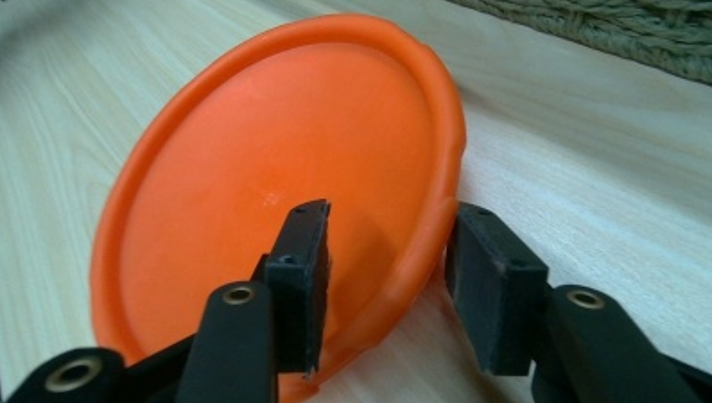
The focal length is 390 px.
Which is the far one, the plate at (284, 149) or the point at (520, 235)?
the plate at (284, 149)
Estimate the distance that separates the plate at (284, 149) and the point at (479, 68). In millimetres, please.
83 millimeters
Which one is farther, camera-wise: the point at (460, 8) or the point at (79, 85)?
the point at (79, 85)
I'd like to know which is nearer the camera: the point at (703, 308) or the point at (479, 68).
the point at (703, 308)
